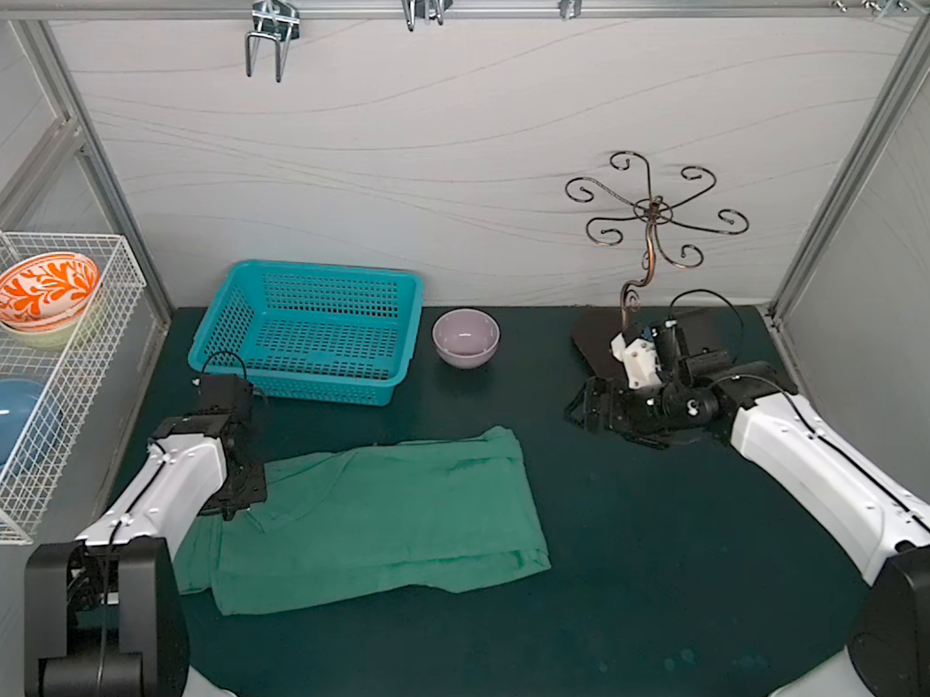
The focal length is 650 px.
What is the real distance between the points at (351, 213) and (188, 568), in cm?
61.2
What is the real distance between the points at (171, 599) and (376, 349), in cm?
73.7
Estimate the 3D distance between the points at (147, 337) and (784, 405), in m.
1.080
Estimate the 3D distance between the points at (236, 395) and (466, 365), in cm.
47.3
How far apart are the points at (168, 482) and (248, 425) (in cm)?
20.0
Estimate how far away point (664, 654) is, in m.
0.834
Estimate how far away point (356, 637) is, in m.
0.872
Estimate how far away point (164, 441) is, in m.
0.623
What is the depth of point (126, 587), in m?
0.448
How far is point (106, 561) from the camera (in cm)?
47.4
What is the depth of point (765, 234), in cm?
115.1
